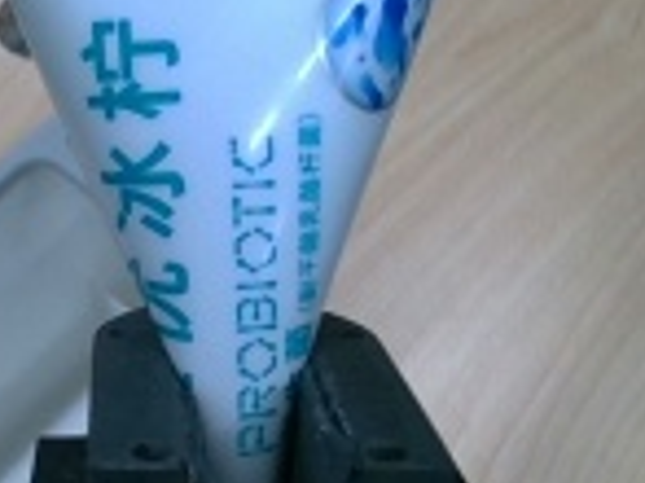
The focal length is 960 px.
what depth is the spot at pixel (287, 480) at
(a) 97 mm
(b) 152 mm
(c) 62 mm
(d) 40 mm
a

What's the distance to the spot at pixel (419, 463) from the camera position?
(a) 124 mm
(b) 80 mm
b

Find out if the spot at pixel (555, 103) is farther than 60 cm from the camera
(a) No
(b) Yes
a

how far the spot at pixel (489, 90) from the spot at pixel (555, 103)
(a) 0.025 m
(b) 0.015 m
a

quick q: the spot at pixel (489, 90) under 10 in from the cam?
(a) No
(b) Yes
a

